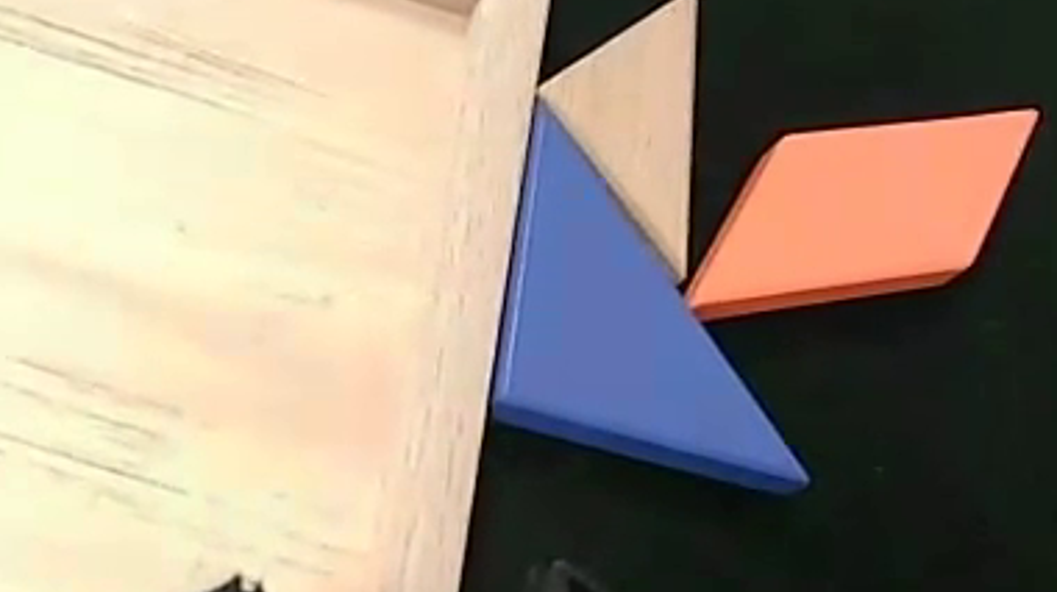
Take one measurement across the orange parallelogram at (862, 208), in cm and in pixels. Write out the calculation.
Physical size ≈ 2.6 cm
Edge pixels: (851, 129), (875, 294)
Apparent size = √((875 − 851)² + (294 − 129)²) = 167 px
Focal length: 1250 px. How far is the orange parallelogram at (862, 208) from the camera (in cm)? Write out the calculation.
Distance = focal length × physical size ÷ apparent size = 1250 × 2.6 ÷ 167 = 19.5 cm
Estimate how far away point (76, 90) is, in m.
0.171
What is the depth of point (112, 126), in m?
0.171
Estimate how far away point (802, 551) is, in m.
0.178
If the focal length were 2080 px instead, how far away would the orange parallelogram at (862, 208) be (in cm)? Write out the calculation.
Distance = focal length × physical size ÷ apparent size = 2080 × 2.6 ÷ 167 = 32.4 cm
